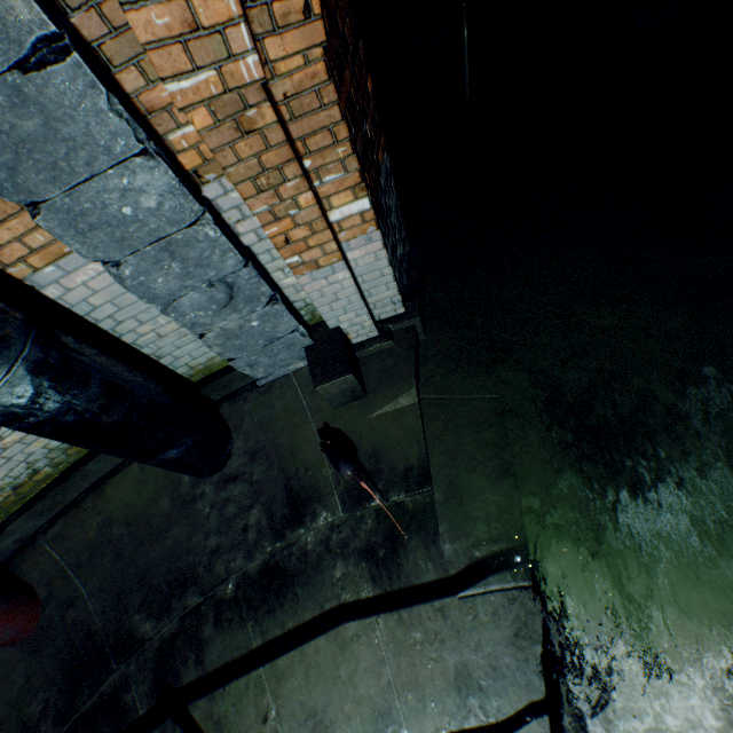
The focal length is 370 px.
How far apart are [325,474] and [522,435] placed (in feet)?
5.76

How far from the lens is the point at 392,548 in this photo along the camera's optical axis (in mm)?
2916

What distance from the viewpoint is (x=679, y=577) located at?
8.36ft

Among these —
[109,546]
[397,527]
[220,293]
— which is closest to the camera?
[220,293]

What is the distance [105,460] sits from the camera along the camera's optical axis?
331cm

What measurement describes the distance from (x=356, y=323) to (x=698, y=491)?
2884 mm

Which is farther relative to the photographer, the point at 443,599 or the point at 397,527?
the point at 397,527

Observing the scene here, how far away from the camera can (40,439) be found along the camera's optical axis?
2912mm

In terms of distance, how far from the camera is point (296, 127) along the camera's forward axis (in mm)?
1882

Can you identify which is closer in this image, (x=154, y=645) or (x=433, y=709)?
(x=433, y=709)

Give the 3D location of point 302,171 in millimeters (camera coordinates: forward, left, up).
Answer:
(1965, 341, 1047)

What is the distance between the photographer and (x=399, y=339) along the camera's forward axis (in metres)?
3.38

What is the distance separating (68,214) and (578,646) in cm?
409

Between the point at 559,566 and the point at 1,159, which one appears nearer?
the point at 1,159

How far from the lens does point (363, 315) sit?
308 cm

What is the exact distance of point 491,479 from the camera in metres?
3.00

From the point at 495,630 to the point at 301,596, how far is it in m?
1.47

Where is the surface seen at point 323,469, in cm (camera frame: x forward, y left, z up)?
(321, 38, -90)

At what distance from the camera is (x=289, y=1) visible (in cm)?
145

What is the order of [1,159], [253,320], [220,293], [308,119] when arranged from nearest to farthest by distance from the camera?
[1,159]
[308,119]
[220,293]
[253,320]

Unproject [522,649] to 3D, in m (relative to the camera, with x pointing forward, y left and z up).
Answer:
(2.48, -1.06, -1.92)

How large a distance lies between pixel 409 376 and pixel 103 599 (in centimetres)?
332

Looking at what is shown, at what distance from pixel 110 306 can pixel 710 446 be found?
445 centimetres
